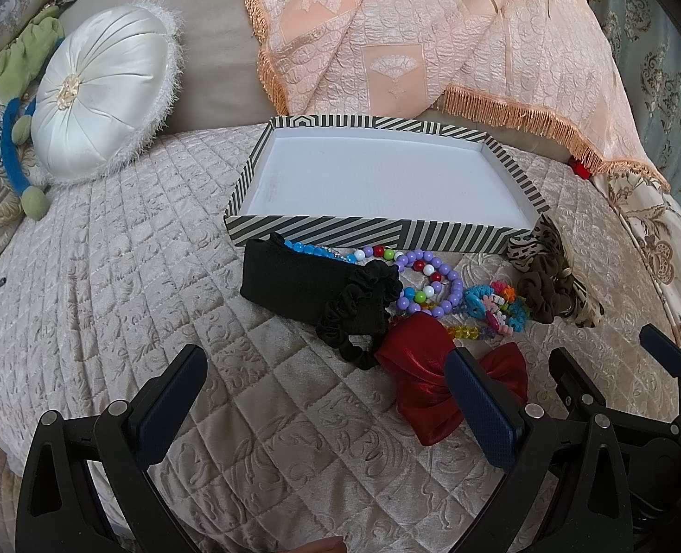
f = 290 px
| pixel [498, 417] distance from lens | 6.9 cm |
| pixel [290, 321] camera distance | 20.2 cm |
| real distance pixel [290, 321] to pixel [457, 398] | 13.2 cm |
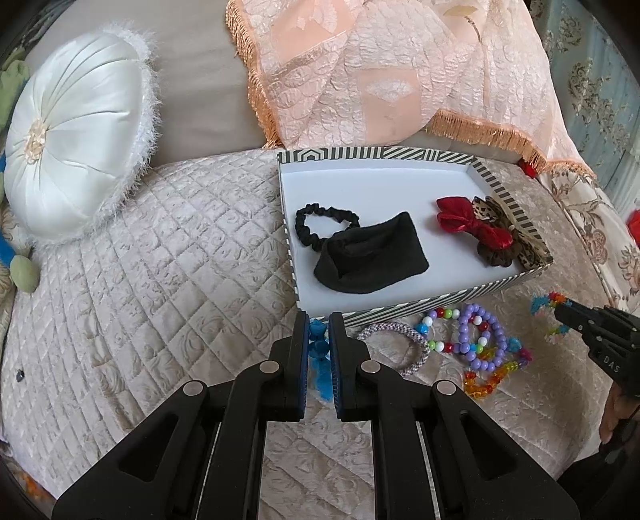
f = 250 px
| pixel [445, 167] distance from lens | 34.8 cm |
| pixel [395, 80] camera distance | 30.0 cm |
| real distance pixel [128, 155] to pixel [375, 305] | 36.5 cm |
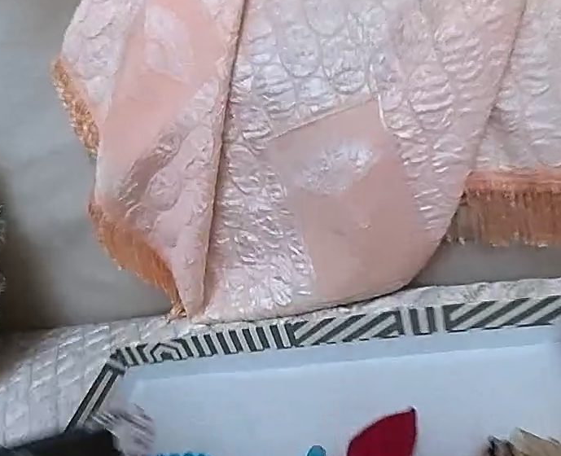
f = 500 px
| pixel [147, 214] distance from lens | 43.3 cm |
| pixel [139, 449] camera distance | 20.0 cm |
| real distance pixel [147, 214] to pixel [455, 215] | 25.5 cm |
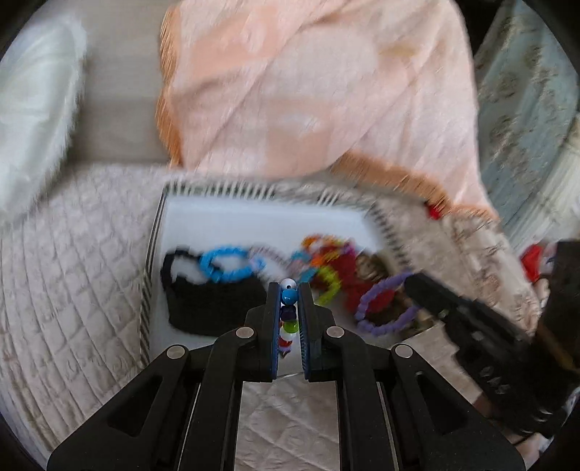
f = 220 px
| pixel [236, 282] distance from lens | 20.9 cm |
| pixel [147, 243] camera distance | 23.0 cm |
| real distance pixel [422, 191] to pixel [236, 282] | 45.2 cm |
